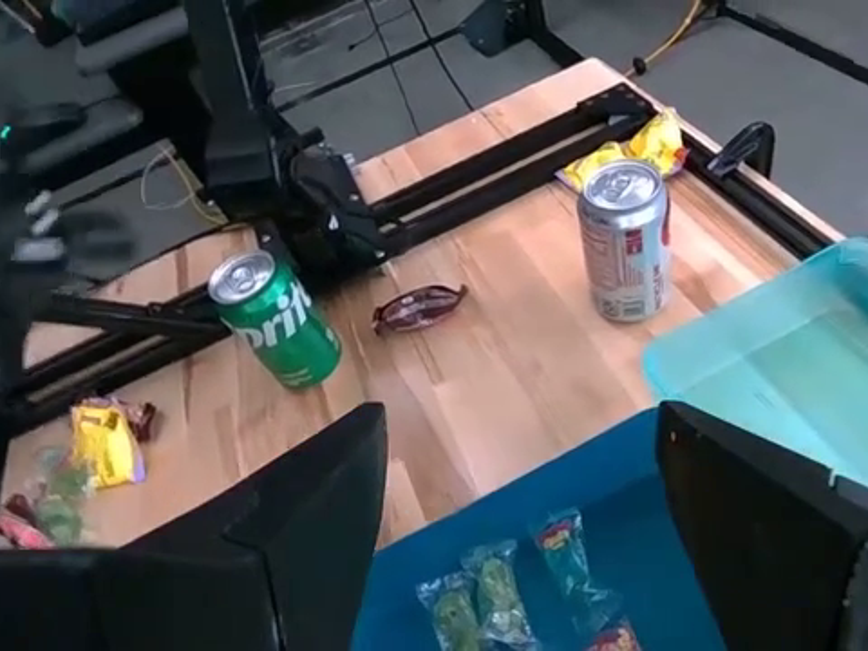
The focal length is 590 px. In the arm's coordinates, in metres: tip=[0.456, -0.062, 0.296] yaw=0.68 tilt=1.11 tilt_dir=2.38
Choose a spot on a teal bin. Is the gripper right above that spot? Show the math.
Teal bin: at (850, 360)
Where the gripper would land: below the image
Offset right in the image ≈ 0.191 m
Offset up in the image ≈ 0.202 m
Image right, in the arm's axes = (cos(yaw), sin(yaw)) = (cos(0.68), sin(0.68)) = (0.778, 0.629)
Image up, in the arm's axes = (-sin(yaw), cos(yaw)) = (-0.629, 0.778)
Move = offset right × image right + offset up × image up = 0.191 × (0.778, 0.629) + 0.202 × (-0.629, 0.778) = (0.022, 0.277) m
Target = tip + move = (0.456, -0.062) + (0.022, 0.277) = (0.478, 0.215) m
Distance to move = √(0.022² + 0.277²) = 0.278 m
Lined up (within 0.02 m)? 0.278 ≥ 0.02, so no
